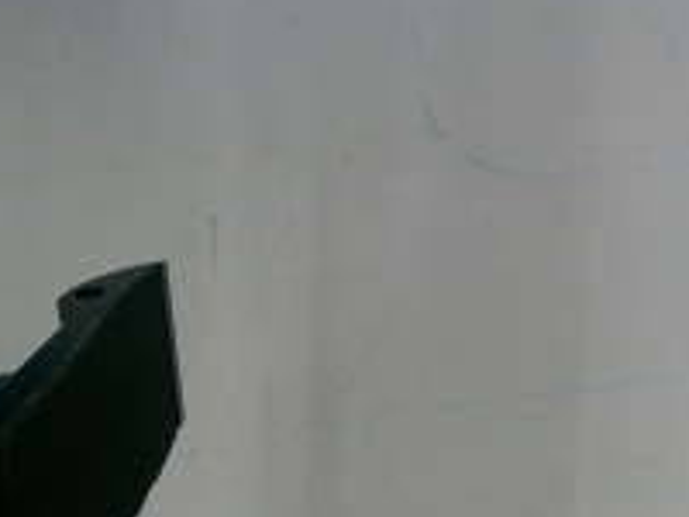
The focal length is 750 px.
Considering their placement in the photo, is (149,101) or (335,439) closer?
(149,101)

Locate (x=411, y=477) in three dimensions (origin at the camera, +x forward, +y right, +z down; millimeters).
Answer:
(239, 22, 70)

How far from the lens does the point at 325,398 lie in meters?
0.231

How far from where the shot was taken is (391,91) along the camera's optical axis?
0.224 meters

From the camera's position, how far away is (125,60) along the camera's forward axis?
211 millimetres

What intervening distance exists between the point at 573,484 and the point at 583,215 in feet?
0.299

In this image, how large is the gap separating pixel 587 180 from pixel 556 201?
0.013 m

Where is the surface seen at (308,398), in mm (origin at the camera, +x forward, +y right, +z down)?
(230, -11, 43)

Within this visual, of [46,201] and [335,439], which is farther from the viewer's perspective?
[335,439]

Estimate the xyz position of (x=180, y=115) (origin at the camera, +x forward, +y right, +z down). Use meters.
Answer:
(0.215, -0.046, -0.040)

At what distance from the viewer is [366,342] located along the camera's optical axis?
9.11 inches

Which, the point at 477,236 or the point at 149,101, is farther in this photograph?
the point at 477,236

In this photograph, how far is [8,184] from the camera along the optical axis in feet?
0.687

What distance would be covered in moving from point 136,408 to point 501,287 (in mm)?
162

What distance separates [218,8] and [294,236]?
68 millimetres

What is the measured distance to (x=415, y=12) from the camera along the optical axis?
0.222m

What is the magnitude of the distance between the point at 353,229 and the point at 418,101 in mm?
43

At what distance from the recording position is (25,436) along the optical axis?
0.225 ft

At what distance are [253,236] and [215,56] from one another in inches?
2.05

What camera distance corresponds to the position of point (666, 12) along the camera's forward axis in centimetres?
23.6

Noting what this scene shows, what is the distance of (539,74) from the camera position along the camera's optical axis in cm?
23.1
